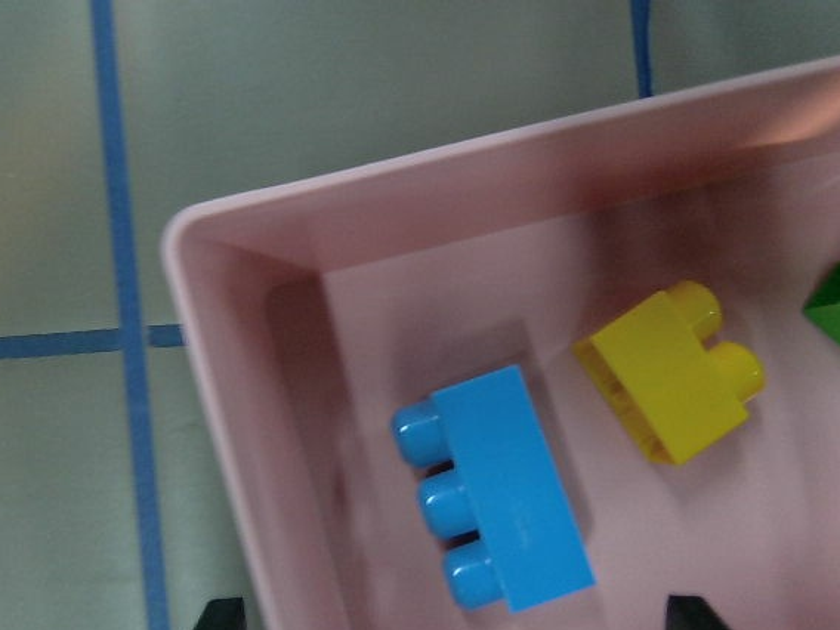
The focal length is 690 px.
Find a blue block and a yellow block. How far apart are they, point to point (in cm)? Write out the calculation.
Blue block: pixel (507, 509), depth ≈ 27.8 cm
Yellow block: pixel (670, 374), depth ≈ 28.0 cm
Offset across the image ≈ 8.6 cm
Depth offset = 28.0 - 27.8 = 0.2 cm
Straight-line distance = sqrt(offset across the image^2 + depth offset^2) = sqrt(8.6^2 + 0.2^2) = 8.6 cm
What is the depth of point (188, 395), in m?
0.309
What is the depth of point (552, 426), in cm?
31.2
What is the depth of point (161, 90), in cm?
31.2
